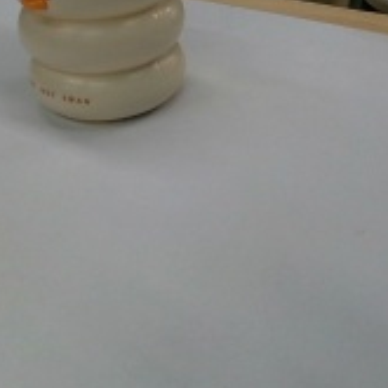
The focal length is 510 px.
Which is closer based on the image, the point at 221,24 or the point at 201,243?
the point at 201,243

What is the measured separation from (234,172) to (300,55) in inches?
6.06

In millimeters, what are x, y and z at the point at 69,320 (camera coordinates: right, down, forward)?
(-50, 50, 202)

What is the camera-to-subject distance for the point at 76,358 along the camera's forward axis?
0.189 meters

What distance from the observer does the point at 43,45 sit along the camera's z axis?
0.281 metres

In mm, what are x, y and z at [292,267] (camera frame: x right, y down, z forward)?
(41, 31, 224)

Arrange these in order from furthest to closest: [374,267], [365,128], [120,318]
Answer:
[365,128], [374,267], [120,318]

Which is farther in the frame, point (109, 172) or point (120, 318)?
point (109, 172)

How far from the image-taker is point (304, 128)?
30.8 cm

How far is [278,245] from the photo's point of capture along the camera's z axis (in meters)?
0.234

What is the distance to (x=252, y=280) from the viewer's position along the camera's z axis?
0.715 feet

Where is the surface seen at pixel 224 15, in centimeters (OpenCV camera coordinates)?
(2.6, -15.8, 45.0)

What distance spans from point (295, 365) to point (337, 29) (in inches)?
12.25

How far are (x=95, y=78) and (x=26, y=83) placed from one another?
9.3 centimetres

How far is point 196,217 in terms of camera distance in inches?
9.77

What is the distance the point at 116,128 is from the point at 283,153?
10.1 centimetres

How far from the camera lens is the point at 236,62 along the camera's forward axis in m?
0.378

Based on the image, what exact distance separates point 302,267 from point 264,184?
0.186 ft

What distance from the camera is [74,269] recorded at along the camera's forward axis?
0.222m

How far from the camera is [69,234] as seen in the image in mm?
240

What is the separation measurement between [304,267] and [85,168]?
0.419 feet

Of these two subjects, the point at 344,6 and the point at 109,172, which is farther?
the point at 344,6

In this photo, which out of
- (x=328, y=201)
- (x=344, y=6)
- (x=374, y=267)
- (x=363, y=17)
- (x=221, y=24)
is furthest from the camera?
(x=344, y=6)
